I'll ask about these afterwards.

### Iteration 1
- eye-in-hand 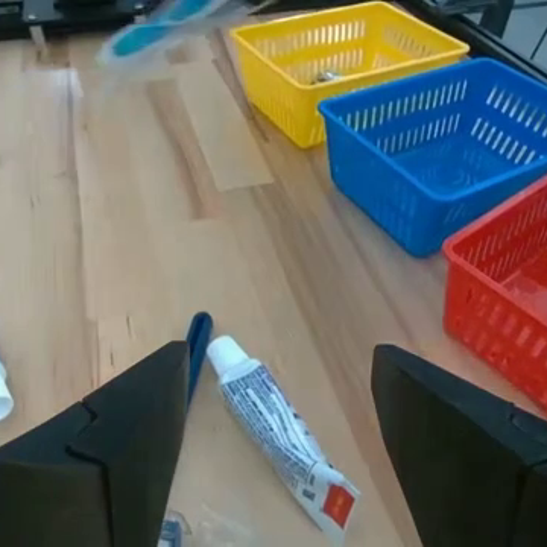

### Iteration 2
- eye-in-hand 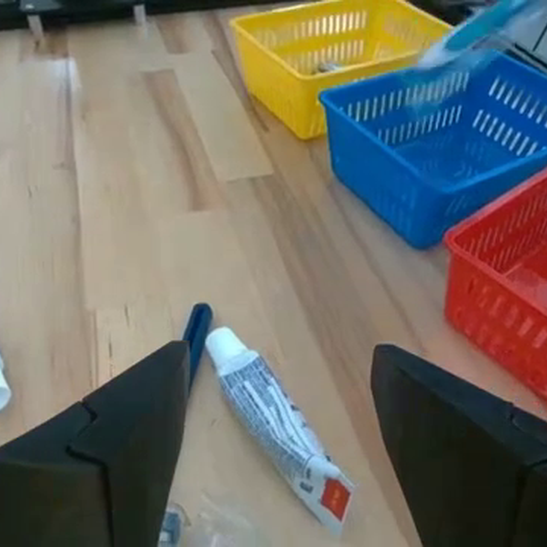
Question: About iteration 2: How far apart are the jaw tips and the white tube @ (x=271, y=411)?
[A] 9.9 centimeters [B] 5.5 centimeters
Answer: A

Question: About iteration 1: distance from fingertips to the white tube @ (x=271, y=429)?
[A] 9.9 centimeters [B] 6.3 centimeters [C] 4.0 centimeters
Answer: A

